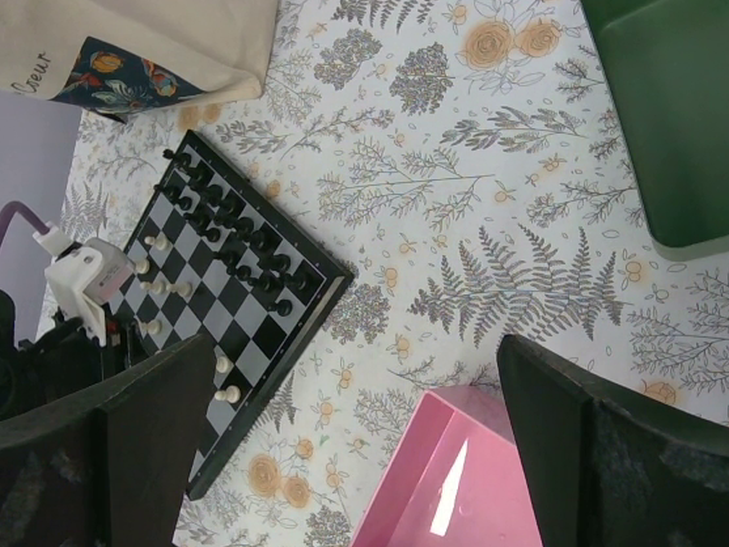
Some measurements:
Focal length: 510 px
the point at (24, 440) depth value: 7.2 centimetres
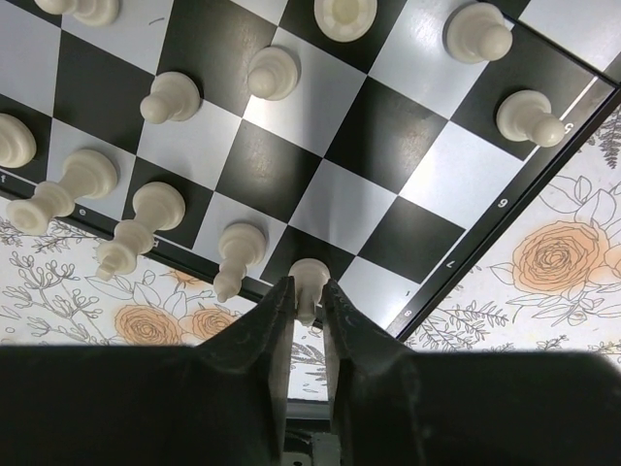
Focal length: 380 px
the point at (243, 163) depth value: 14.0 centimetres
